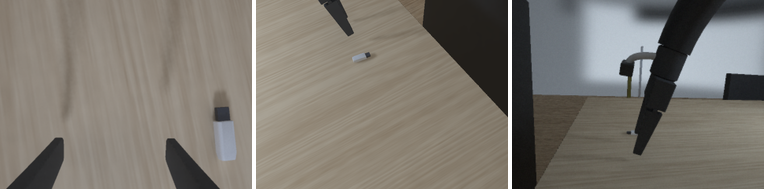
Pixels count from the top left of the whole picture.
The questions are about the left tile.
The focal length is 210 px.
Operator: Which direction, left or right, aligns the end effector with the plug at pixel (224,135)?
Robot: Right, I think.
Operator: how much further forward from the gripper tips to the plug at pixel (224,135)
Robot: 1.1 in or so.
